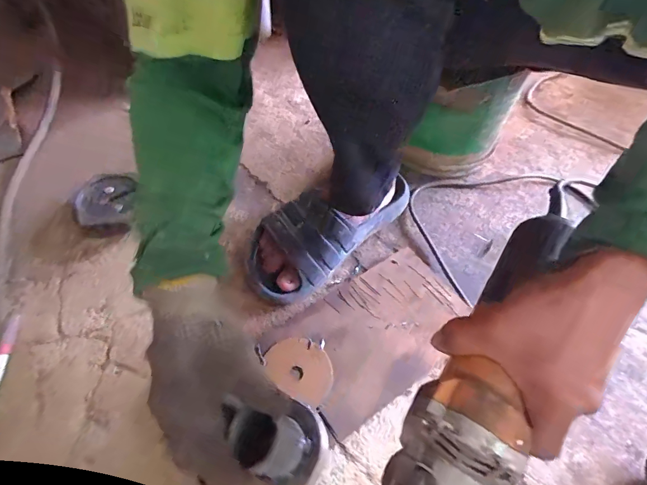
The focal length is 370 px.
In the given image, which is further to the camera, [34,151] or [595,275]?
[34,151]

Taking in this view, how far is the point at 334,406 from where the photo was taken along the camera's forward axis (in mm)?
382

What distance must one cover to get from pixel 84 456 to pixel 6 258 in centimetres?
27.6

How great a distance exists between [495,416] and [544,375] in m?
0.039

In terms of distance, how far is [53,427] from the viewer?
355 mm

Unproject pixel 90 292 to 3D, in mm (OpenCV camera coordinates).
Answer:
(-288, 62, 438)

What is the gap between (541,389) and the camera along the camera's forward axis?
235 millimetres

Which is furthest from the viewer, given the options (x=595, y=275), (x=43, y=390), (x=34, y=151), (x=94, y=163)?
(x=94, y=163)

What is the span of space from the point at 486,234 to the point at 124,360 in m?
0.512

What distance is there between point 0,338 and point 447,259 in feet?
1.829

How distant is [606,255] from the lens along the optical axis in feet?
0.779

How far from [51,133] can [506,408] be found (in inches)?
27.95

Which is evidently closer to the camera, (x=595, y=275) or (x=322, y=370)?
(x=595, y=275)

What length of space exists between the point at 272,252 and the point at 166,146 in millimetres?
206

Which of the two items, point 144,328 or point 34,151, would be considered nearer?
point 144,328

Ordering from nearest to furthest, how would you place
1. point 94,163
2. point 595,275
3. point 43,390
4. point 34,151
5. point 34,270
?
point 595,275
point 43,390
point 34,270
point 34,151
point 94,163

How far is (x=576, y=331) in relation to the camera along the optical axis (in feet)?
0.756

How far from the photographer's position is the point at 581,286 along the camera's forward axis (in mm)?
233

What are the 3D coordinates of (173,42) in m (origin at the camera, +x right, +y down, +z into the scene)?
(-0.110, -0.146, 0.261)

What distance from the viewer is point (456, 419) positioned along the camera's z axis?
0.233 metres

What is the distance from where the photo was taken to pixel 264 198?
21.98 inches

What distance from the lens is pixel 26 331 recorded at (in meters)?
0.403

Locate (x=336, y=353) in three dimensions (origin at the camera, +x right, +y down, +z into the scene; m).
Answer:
(0.014, 0.125, 0.415)
